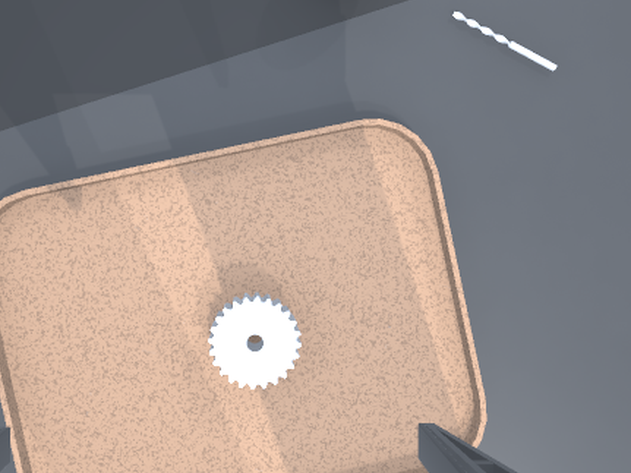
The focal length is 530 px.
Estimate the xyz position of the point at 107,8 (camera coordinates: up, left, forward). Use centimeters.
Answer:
(11.6, 10.6, 26.2)

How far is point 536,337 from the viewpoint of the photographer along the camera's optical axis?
0.293 m

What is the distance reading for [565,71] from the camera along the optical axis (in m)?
0.291

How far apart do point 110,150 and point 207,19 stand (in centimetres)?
8.3

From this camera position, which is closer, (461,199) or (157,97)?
(157,97)

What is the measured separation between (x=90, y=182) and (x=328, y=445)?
0.179 meters

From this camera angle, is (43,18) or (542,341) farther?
(542,341)

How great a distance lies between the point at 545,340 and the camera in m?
0.293

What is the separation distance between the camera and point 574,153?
29.3 centimetres

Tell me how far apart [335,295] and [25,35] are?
0.675 ft

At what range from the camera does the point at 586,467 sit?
0.298 metres

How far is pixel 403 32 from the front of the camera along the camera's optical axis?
0.919ft

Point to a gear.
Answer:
(254, 355)

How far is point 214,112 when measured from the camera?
269 mm

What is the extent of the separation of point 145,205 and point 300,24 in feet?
0.403

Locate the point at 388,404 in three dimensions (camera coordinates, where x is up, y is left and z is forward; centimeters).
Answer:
(-8.7, -3.7, 28.1)

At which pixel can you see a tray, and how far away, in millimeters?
[152, 287], 264 millimeters

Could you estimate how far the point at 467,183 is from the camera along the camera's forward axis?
28.6cm
